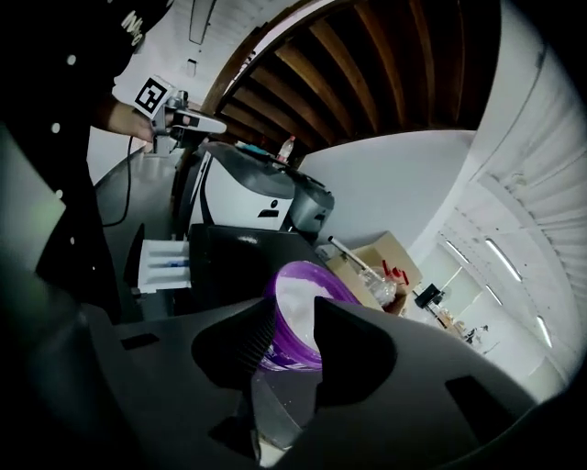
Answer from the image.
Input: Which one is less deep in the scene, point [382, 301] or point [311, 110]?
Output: Point [382, 301] is closer.
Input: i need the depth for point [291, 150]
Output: Point [291, 150] sits about 79.1 centimetres away.
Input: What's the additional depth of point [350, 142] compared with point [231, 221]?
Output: It's 73.9 centimetres farther away.
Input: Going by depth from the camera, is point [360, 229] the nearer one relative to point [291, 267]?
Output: no
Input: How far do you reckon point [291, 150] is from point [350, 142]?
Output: My estimate is 103.7 centimetres.
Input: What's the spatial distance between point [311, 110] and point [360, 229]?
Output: My estimate is 131.5 centimetres.
